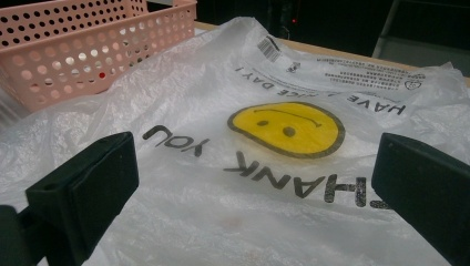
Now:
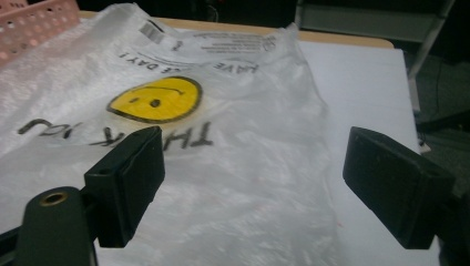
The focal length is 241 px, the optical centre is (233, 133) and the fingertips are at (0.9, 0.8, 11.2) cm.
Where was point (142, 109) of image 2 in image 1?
[275, 136]
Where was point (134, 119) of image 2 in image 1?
[267, 146]
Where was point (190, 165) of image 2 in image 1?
[339, 226]
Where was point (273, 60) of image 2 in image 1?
[424, 103]
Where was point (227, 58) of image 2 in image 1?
[358, 90]
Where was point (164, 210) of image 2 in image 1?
out of view
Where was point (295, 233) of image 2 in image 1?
out of view
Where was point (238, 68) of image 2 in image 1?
[377, 105]
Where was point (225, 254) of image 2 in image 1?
out of view
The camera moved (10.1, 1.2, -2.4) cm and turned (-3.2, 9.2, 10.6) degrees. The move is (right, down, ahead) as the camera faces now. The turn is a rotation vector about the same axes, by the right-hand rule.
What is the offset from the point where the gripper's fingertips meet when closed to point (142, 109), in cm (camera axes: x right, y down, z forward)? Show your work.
In image 1: (275, 136)
Lens distortion: small
Corrected for the turn = (275, 136) rotated by (3.2, -9.2, -10.6) degrees = (235, 119)
Disparity in x = 235 − 142 = 93 px
Pixels from centre = 235 − 233 = 2 px
Depth = (focal length × move right − pixels from centre × move ahead) / disparity = (241 × 10.1 − 2 × (-2.4)) / 93 = (2434.1 − (-4.8)) / 93 = 2438.9 / 93 = 26.2 cm
Right of the camera = (x − centre x) × depth / focal length = (142 − 233) × 26.2 / 241 = -9.9 cm
Down from the camera = (y − centre y) × depth / focal length = (109 − 133) × 26.2 / 241 = -2.6 cm
From the fingertips = (right, down, depth) − fingertips = (-9.9, -2.6, 26.2) − (0.9, 0.8, 11.2) = (-10.8, -3.4, 15.0) cm
If I closed now, would that point be between the fingertips? no
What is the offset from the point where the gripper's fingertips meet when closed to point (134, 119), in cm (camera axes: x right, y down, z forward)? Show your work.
In image 1: (267, 146)
Lens distortion: small
Corrected for the turn = (267, 146) rotated by (3.2, -9.2, -10.6) degrees = (229, 130)
Disparity in x = 229 − 134 = 95 px
Pixels from centre = 229 − 233 = -4 px
Depth = (focal length × move right − pixels from centre × move ahead) / disparity = (241 × 10.1 − (-4) × (-2.4)) / 95 = (2434.1 − 9.6) / 95 = 2424.5 / 95 = 25.5 cm
Right of the camera = (x − centre x) × depth / focal length = (134 − 233) × 25.5 / 241 = -10.5 cm
Down from the camera = (y − centre y) × depth / focal length = (119 − 133) × 25.5 / 241 = -1.5 cm
From the fingertips = (right, down, depth) − fingertips = (-10.5, -1.5, 25.5) − (0.9, 0.8, 11.2) = (-11.4, -2.3, 14.3) cm
If I closed now, would that point be between the fingertips? no
